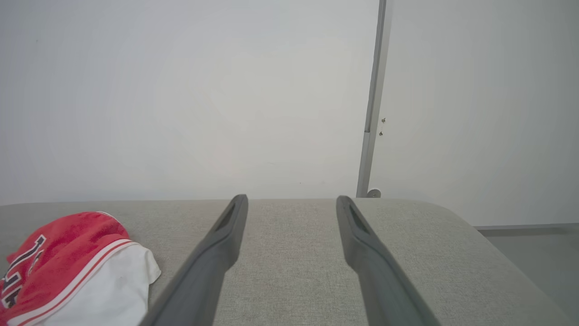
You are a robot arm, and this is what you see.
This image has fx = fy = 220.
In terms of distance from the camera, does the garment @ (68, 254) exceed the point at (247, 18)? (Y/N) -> N
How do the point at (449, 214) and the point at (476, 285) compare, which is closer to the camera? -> The point at (476, 285), I think.
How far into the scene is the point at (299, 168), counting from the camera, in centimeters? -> Depth: 61.5 centimeters.
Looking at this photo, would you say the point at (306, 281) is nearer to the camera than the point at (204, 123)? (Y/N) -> Y
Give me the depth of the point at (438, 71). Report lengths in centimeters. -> Its depth is about 57.0 centimeters.
